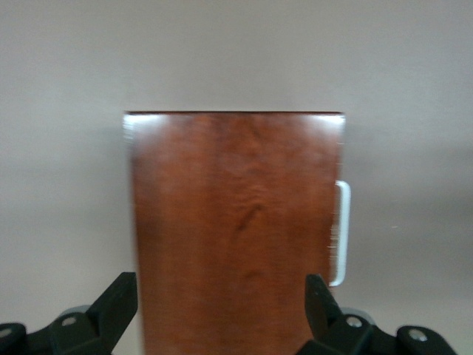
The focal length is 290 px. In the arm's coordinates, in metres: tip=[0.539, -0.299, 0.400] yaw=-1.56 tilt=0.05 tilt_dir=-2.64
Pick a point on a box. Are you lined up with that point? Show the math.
Box: pixel (237, 228)
Going straight down, the gripper lands at: (226, 209)
Gap right in the image ≈ 0.014 m
Gap up in the image ≈ -0.025 m
Image right, in the arm's axes = (cos(yaw), sin(yaw)) = (cos(-1.56), sin(-1.56)) = (0.011, -1.000)
Image up, in the arm's axes = (-sin(yaw), cos(yaw)) = (1.000, 0.011)
Move = gap right * image right + gap up * image up = 0.014 * (0.011, -1.000) + (-0.025) * (1.000, 0.011) = (-0.025, -0.014) m
New position = tip + move = (0.539, -0.299) + (-0.025, -0.014) = (0.514, -0.313) m
Distance to move = sqrt((-0.025)^2 + (-0.014)^2) = 0.029 m
Lined up (within 0.02 m)? 0.029 >= 0.02, so no
